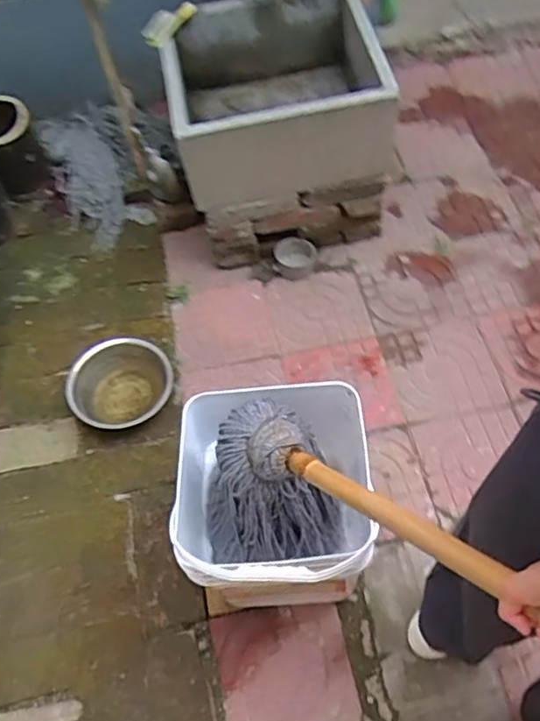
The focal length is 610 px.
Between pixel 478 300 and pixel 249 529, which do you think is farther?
pixel 478 300

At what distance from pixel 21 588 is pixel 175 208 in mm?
1066

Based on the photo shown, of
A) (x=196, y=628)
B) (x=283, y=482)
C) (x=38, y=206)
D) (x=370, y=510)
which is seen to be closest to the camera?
(x=370, y=510)

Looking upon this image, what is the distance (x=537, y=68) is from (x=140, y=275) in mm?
1472

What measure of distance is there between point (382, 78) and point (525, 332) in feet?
2.236

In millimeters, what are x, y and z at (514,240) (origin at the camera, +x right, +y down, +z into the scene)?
(669, -327, 1654)

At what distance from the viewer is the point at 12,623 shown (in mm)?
1189

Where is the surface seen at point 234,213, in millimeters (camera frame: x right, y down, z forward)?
(-86, -363, 1514)

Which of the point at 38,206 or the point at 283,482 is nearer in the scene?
the point at 283,482

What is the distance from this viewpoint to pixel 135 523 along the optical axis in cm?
128.7

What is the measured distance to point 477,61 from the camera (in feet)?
6.631

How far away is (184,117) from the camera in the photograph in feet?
4.531

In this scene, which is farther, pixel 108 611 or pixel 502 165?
pixel 502 165

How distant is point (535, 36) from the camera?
6.662ft

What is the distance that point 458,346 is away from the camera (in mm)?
1483

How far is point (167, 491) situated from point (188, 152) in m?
0.738

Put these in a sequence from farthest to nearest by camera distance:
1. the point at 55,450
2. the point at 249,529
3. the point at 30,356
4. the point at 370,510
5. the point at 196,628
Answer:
the point at 30,356 > the point at 55,450 > the point at 196,628 > the point at 249,529 > the point at 370,510

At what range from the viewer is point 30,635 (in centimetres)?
117.4

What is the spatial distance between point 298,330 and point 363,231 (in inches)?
13.83

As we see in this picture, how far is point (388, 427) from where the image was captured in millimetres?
1382

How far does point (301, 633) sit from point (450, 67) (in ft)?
5.880

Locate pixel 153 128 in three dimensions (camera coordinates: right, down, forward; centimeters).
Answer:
(-32.9, -65.7, 174.6)

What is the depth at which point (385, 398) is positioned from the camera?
1430 millimetres
